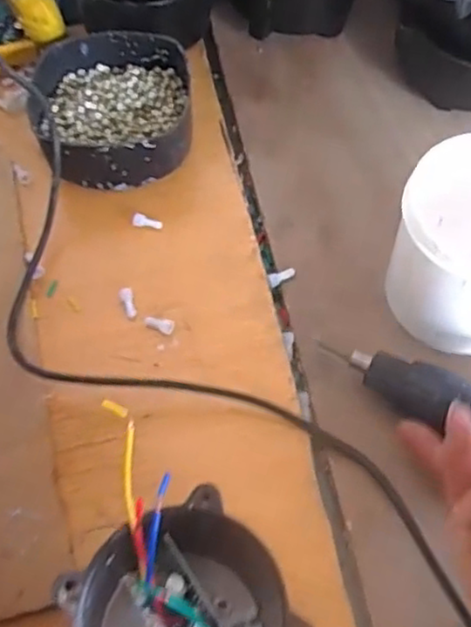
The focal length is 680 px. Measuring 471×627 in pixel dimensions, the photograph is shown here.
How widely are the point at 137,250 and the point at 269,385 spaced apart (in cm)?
14.1

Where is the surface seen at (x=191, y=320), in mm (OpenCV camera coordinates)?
(-30, 5, 459)

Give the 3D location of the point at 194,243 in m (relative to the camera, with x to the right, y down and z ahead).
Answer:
(-0.029, -0.051, 0.490)

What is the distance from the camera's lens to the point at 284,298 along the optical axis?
0.473m

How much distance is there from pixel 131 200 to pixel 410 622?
33.2cm

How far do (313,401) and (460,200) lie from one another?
0.151 metres

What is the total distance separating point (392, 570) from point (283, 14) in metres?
0.424

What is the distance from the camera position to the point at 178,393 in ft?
1.429

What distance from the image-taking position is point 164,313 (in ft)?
1.512

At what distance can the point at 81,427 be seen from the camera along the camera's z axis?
41.9cm

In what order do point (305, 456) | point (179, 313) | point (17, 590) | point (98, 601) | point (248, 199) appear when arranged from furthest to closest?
point (248, 199)
point (179, 313)
point (305, 456)
point (17, 590)
point (98, 601)

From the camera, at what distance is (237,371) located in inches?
17.34

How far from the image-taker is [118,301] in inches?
18.30

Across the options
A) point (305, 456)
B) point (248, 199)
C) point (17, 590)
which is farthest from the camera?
point (248, 199)

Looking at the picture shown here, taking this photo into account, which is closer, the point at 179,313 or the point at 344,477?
the point at 344,477

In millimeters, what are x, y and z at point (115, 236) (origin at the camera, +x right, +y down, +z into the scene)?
(-87, -56, 494)

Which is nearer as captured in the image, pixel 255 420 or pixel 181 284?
pixel 255 420

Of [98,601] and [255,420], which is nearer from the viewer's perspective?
[98,601]

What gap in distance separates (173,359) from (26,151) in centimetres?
22.4

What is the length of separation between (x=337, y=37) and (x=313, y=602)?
18.31 inches

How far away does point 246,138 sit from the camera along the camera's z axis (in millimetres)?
545

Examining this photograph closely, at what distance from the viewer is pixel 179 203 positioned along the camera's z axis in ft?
1.664

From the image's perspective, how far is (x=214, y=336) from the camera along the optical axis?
1.487 feet
